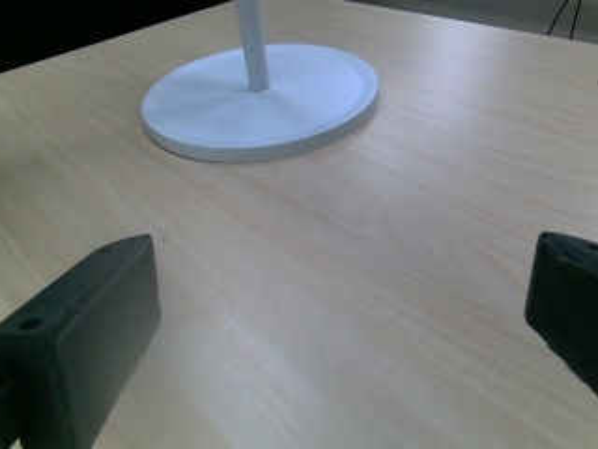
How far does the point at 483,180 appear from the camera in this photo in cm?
25.5

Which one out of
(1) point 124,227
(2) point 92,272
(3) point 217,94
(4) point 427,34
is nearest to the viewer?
(2) point 92,272

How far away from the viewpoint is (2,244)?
24.8 centimetres

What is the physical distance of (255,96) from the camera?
346 millimetres

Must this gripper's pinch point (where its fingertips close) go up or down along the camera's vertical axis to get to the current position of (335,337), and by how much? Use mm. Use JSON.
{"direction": "down", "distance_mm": 44}

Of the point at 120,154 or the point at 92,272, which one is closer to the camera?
the point at 92,272

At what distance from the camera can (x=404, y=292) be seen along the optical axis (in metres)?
0.196

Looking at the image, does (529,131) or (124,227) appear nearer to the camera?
(124,227)

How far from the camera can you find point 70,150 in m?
0.325

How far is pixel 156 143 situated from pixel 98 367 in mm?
280

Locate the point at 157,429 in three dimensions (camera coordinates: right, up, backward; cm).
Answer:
(-5.5, -8.0, -15.9)

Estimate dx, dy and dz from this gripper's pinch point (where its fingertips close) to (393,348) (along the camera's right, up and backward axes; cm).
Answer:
(3.0, -4.7, -6.3)

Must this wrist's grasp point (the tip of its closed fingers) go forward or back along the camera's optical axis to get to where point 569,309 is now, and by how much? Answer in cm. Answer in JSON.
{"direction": "back", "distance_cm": 3.3}

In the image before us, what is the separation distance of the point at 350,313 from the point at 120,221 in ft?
0.511

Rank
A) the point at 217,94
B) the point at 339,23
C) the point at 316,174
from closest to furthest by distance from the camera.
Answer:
the point at 316,174, the point at 217,94, the point at 339,23

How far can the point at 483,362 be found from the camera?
16.7 centimetres

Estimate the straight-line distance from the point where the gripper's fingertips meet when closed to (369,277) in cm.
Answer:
9.8

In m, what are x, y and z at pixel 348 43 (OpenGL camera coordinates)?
(0.055, 0.201, -0.451)

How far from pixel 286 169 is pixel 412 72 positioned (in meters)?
0.189

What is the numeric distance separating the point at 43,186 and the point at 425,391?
28.2 cm

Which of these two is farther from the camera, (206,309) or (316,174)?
(316,174)

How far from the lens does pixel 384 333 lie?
7.12 inches

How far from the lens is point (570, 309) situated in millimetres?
79

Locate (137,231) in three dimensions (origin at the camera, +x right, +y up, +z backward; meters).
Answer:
(-0.098, -0.004, -0.247)

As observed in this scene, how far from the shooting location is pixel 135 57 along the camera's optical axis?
47.3 cm

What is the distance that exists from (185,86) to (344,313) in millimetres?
279

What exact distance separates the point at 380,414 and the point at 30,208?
10.01 inches
